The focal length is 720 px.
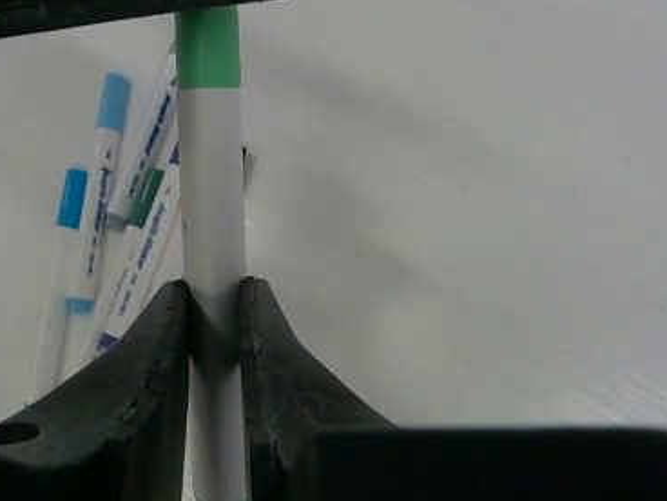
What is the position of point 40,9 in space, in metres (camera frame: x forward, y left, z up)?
(0.095, 0.041, 0.034)

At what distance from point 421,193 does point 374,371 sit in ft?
0.263

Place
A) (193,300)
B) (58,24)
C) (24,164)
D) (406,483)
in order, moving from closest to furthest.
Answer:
1. (406,483)
2. (58,24)
3. (193,300)
4. (24,164)

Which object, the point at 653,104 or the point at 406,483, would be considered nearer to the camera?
the point at 406,483

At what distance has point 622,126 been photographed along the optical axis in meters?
0.318

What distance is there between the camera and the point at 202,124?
0.437 feet

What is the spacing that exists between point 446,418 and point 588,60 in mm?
166

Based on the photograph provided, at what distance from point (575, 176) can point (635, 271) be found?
0.148 feet

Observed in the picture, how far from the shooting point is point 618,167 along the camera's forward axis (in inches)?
12.39

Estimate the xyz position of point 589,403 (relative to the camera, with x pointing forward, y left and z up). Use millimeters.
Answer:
(299, -99, -59)

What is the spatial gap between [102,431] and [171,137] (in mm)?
285

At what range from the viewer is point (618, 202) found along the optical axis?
31.2 cm

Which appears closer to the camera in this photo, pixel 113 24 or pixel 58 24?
pixel 58 24

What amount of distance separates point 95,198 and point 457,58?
18.3cm

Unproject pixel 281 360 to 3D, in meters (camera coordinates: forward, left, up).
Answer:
(0.100, 0.007, -0.015)

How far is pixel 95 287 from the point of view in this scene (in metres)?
0.332

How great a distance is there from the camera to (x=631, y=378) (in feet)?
0.980

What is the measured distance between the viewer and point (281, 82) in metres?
0.343

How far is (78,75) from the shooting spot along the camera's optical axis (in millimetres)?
360

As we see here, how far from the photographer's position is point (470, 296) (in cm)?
31.2

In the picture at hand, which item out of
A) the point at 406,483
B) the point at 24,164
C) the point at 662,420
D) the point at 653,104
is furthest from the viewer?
the point at 24,164

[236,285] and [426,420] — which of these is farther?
[426,420]

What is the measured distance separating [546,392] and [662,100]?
133 mm
